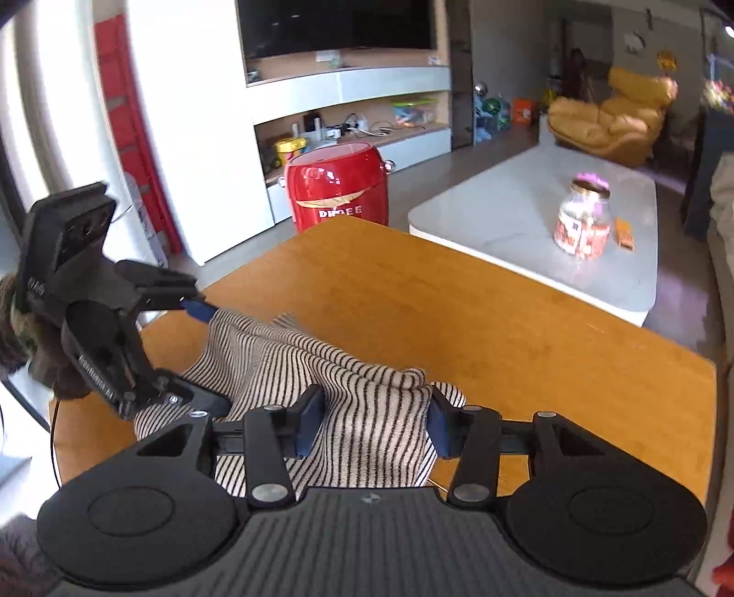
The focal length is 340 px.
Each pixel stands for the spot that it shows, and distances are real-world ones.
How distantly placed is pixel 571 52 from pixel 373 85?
4826 millimetres

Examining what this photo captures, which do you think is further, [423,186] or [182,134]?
[423,186]

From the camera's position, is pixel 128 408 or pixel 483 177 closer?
pixel 128 408

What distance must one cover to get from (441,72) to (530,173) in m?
1.746

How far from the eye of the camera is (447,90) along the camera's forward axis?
7.449 ft

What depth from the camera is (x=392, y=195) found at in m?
1.927

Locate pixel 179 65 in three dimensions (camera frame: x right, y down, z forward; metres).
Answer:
(-0.830, -1.063, 1.017)

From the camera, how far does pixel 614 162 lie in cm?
154.4

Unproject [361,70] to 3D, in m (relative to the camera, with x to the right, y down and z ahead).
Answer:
(-0.061, -1.435, 1.668)

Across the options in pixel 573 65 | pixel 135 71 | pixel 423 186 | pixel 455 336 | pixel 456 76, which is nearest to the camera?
pixel 455 336

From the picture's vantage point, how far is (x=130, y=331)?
18.4 cm

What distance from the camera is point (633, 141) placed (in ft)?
4.603

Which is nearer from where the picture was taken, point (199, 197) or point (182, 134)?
point (182, 134)

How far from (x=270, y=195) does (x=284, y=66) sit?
2.492ft

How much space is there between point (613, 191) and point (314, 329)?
1.141m

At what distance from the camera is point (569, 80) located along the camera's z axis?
3746 mm

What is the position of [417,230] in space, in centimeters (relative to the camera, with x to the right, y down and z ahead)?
(10.4, -18.3, 75.4)

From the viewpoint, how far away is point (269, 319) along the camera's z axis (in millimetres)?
370

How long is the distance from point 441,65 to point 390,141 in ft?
2.783

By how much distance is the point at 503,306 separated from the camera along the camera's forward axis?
352mm

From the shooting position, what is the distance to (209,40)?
101.6 cm

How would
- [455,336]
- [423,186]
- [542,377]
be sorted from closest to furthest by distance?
[542,377] < [455,336] < [423,186]

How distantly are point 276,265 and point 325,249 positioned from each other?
72 mm
